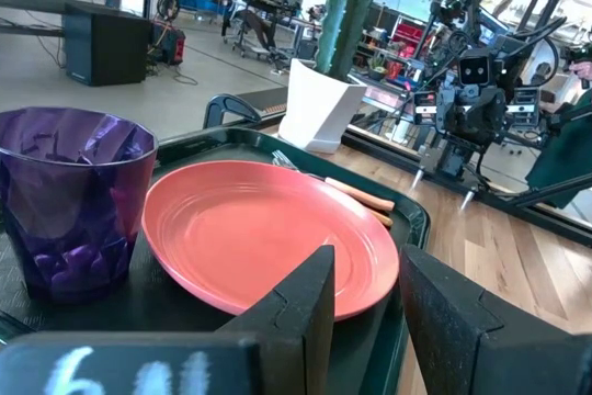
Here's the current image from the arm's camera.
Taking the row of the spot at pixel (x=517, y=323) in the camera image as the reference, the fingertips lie above it.
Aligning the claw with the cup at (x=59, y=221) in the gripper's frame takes 17.5 centimeters to the left and 2.6 centimeters down.
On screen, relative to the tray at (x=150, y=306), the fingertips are higher.
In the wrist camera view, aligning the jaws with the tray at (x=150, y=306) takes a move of 15.1 centimeters to the left and 10.9 centimeters down.
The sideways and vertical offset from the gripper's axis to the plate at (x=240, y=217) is 11.9 centimeters to the left and 9.5 centimeters down.
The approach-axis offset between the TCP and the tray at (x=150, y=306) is 12.4 centimeters.
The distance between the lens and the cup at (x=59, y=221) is 20.6 centimeters.
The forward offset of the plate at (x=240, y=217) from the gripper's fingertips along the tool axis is 26.2 centimeters.
